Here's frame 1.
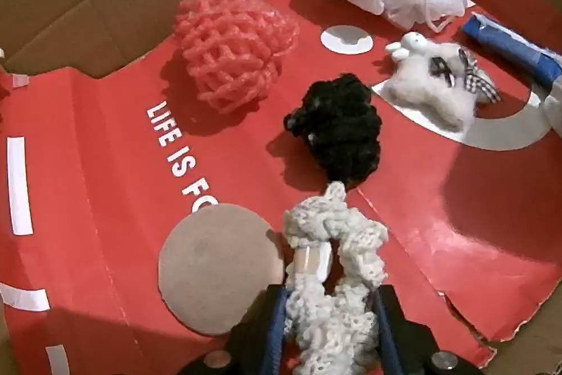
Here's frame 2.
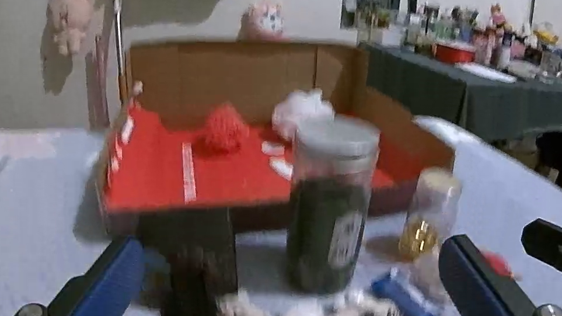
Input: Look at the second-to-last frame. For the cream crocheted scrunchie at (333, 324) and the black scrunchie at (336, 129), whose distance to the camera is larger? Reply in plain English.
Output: The black scrunchie, I'd say.
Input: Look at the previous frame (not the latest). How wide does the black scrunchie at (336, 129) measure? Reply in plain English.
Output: 0.031m or so.
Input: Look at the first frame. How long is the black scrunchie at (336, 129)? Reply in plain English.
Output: 0.044m.
